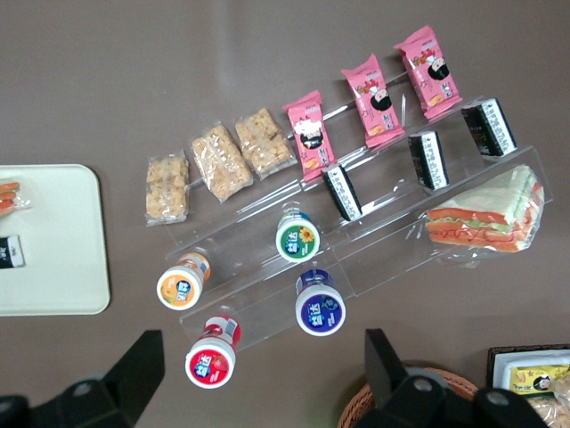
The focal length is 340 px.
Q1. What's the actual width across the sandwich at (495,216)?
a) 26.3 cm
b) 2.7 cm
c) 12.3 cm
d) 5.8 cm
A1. c) 12.3 cm

